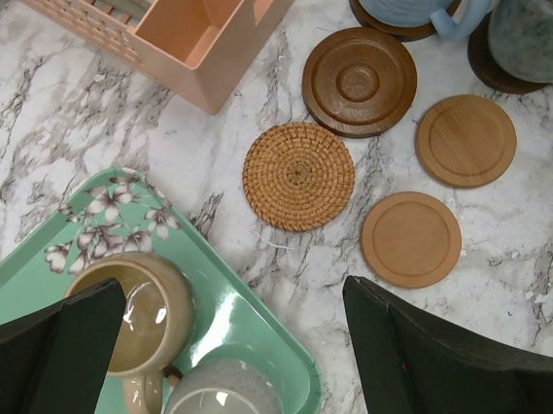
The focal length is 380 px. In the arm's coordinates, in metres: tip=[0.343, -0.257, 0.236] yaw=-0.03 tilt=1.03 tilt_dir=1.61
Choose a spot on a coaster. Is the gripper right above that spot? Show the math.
Coaster: pixel (298, 167)
Spot straight below the gripper: (267, 292)
Gap right in the image ≈ 0.032 m
Gap up in the image ≈ 0.118 m
Image right, in the arm's axes = (cos(yaw), sin(yaw)) = (cos(-0.03), sin(-0.03)) = (1.000, -0.030)
Image up, in the arm's axes = (-sin(yaw), cos(yaw)) = (0.030, 1.000)
Move = gap right · image right + gap up · image up = 0.032 · (1.000, -0.030) + 0.118 · (0.030, 1.000) = (0.036, 0.117) m
Target = tip + move = (0.343, -0.257) + (0.036, 0.117) = (0.379, -0.140) m
Length of the move = √(0.036² + 0.117²) = 0.122 m
Lined up (within 0.02 m)? 0.122 ≥ 0.02, so no
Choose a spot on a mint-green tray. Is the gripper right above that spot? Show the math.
Mint-green tray: pixel (119, 213)
Spot straight below the gripper: (267, 292)
Gap right in the image ≈ -0.146 m
Gap up in the image ≈ 0.079 m
Image right, in the arm's axes = (cos(yaw), sin(yaw)) = (cos(-0.03), sin(-0.03)) = (1.000, -0.030)
Image up, in the arm's axes = (-sin(yaw), cos(yaw)) = (0.030, 1.000)
Move = gap right · image right + gap up · image up = -0.146 · (1.000, -0.030) + 0.079 · (0.030, 1.000) = (-0.144, 0.083) m
Target = tip + move = (0.343, -0.257) + (-0.144, 0.083) = (0.199, -0.174) m
Length of the move = √((-0.144)² + 0.083²) = 0.166 m
Lined up (within 0.02 m)? 0.166 ≥ 0.02, so no
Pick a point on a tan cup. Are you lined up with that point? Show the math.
Tan cup: pixel (157, 321)
Spot straight below the gripper: (267, 292)
Gap right in the image ≈ -0.099 m
Gap up in the image ≈ -0.026 m
Image right, in the arm's axes = (cos(yaw), sin(yaw)) = (cos(-0.03), sin(-0.03)) = (1.000, -0.030)
Image up, in the arm's axes = (-sin(yaw), cos(yaw)) = (0.030, 1.000)
Move = gap right · image right + gap up · image up = -0.099 · (1.000, -0.030) + (-0.026) · (0.030, 1.000) = (-0.100, -0.023) m
Target = tip + move = (0.343, -0.257) + (-0.100, -0.023) = (0.243, -0.280) m
Length of the move = √((-0.100)² + (-0.023)²) = 0.103 m
Lined up (within 0.02 m)? 0.103 ≥ 0.02, so no
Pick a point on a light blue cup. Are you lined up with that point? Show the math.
Light blue cup: pixel (401, 17)
Spot straight below the gripper: (267, 292)
Gap right in the image ≈ 0.132 m
Gap up in the image ≈ 0.251 m
Image right, in the arm's axes = (cos(yaw), sin(yaw)) = (cos(-0.03), sin(-0.03)) = (1.000, -0.030)
Image up, in the arm's axes = (-sin(yaw), cos(yaw)) = (0.030, 1.000)
Move = gap right · image right + gap up · image up = 0.132 · (1.000, -0.030) + 0.251 · (0.030, 1.000) = (0.140, 0.247) m
Target = tip + move = (0.343, -0.257) + (0.140, 0.247) = (0.483, -0.010) m
Length of the move = √(0.140² + 0.247²) = 0.284 m
Lined up (within 0.02 m)? 0.284 ≥ 0.02, so no
